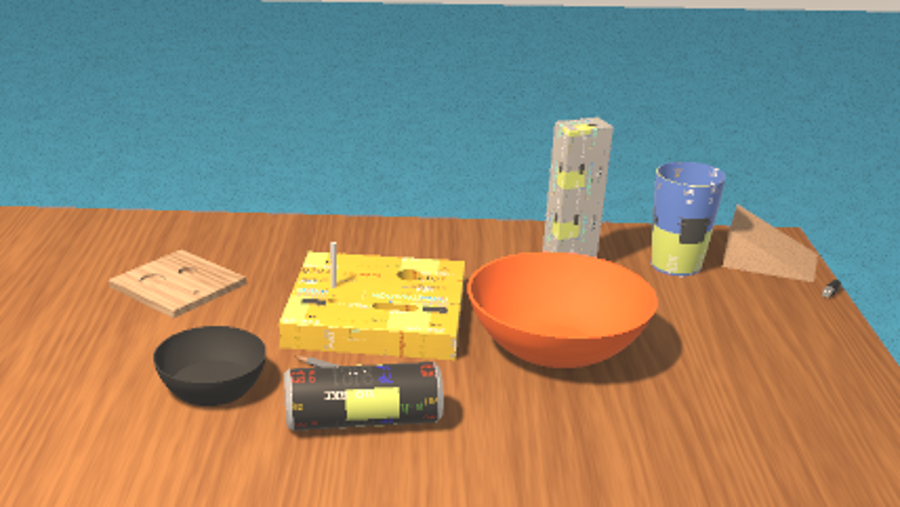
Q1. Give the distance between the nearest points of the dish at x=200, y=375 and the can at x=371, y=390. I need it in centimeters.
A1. 3.2

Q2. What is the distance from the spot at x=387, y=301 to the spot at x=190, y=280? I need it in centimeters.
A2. 22.8

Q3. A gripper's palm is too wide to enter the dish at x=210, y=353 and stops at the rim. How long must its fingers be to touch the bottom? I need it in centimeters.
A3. 3.0

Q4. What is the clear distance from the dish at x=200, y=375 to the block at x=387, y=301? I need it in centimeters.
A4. 3.9

